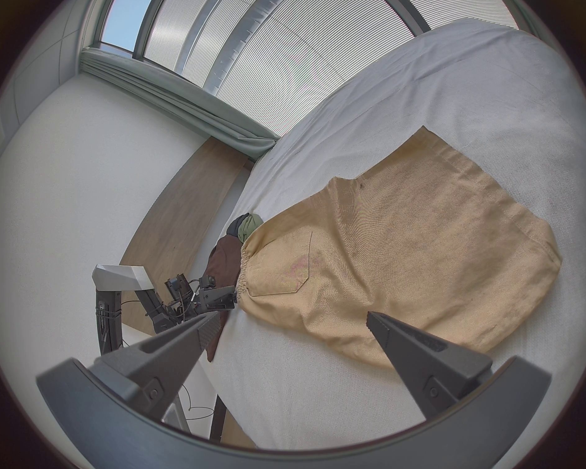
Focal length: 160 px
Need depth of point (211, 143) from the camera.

115 centimeters.

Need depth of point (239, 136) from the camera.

110 centimeters.

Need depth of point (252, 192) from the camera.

84 centimeters.

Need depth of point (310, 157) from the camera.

48 centimeters.

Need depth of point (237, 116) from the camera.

101 centimeters.

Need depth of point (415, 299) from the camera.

13 centimeters.

